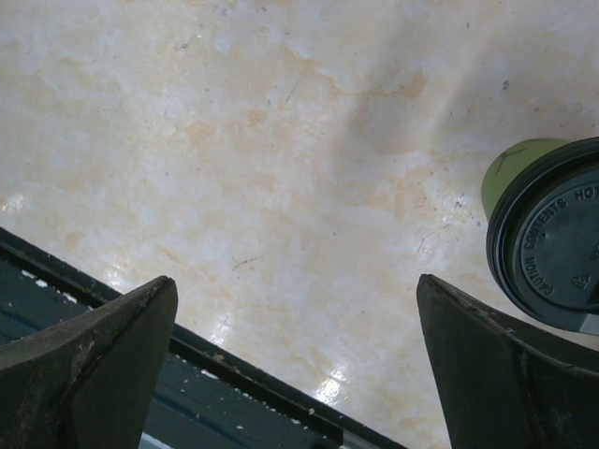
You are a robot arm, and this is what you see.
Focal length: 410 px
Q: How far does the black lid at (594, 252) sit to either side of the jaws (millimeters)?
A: Right 126 mm
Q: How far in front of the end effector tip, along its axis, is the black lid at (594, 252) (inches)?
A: Roughly 0.8 in
